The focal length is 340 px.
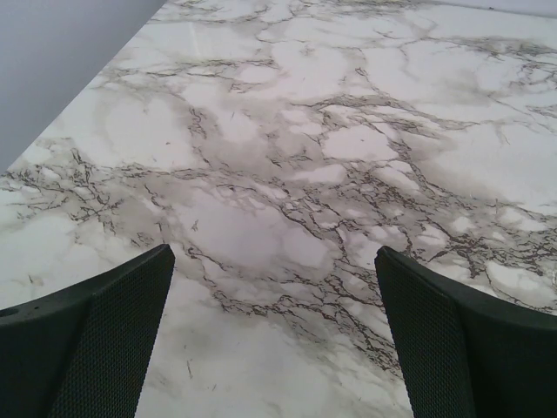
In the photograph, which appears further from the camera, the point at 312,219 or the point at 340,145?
the point at 340,145

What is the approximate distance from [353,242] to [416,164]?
0.087 m

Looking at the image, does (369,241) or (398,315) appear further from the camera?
(369,241)

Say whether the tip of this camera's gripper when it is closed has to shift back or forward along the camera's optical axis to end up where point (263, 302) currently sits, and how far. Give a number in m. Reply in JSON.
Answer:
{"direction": "forward", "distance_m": 0.056}

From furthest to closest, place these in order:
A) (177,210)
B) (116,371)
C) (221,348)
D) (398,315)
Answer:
(177,210) → (221,348) → (398,315) → (116,371)

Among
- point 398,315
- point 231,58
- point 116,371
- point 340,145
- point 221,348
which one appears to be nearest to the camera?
point 116,371

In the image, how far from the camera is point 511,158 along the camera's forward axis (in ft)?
0.855

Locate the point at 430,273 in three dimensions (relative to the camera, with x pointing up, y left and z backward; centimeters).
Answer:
(-2.0, -4.9, -10.9)

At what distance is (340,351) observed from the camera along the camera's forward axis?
18.9 centimetres

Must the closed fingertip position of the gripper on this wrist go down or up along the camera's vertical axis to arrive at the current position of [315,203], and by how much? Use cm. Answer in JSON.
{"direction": "up", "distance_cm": 2.3}

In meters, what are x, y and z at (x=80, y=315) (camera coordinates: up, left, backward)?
(-0.025, 0.048, -0.082)

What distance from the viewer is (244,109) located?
0.299 meters

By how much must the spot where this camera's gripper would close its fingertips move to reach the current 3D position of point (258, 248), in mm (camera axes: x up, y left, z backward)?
(-7, 6, -75)

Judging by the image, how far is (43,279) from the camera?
0.217 metres

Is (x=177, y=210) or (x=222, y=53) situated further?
(x=222, y=53)

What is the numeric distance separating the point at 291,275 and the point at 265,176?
81mm

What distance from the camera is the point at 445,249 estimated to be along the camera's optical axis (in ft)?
0.725

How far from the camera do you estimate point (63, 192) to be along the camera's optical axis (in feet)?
0.838

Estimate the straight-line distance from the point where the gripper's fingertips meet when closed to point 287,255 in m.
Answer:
0.074

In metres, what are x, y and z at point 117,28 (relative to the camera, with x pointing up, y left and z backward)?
(0.207, 0.184, -0.385)

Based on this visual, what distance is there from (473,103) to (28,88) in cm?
40.6

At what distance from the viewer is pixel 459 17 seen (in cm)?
37.0

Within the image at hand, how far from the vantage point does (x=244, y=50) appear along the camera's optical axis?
0.347m

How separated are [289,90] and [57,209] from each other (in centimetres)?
21.3

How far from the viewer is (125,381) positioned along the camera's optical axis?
0.106 metres

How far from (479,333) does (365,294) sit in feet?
0.439

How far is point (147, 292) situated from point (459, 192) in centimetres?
22.0
